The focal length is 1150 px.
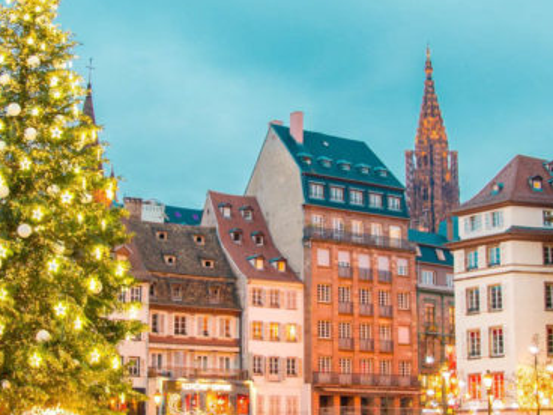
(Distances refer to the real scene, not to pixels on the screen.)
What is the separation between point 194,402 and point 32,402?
135 feet

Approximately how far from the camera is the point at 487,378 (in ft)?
216

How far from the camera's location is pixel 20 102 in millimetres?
31061

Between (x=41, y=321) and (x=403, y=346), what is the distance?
2074 inches

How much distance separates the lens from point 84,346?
2987 centimetres

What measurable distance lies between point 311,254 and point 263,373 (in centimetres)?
864

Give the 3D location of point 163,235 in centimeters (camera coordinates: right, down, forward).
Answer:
(-731, 179, 7413)

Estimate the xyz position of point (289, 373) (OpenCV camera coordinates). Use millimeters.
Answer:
(818, 10672, 73913)

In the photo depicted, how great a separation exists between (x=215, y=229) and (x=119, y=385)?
46443 mm

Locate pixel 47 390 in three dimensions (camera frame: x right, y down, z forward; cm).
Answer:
(-587, 468, 2937)

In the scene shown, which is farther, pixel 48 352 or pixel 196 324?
pixel 196 324

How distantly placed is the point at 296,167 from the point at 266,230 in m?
5.09

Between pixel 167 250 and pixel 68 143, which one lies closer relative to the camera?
pixel 68 143

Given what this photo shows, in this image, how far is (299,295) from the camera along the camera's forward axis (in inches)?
2970

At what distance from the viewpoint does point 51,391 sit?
96.6 ft

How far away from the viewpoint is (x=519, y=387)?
63.7m

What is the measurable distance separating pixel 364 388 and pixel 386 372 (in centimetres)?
267

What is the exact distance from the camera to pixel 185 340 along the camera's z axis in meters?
70.6

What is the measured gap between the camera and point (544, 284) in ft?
224

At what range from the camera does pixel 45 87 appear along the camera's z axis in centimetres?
3150

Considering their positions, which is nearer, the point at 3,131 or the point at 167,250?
the point at 3,131
